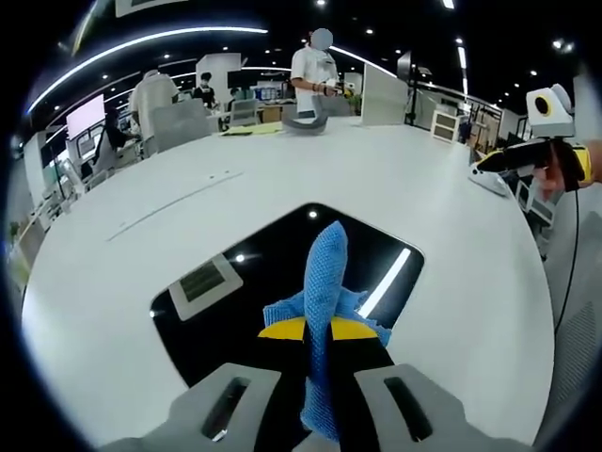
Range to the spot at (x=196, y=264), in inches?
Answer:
6.8 inches
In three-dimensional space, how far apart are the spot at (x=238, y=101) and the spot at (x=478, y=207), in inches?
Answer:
118.3 inches
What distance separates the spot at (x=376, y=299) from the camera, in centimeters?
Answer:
14.5 centimeters
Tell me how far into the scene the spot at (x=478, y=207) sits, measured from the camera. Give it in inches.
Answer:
11.2 inches
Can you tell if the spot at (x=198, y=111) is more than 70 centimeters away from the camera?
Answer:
yep
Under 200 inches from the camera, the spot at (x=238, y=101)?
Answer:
yep
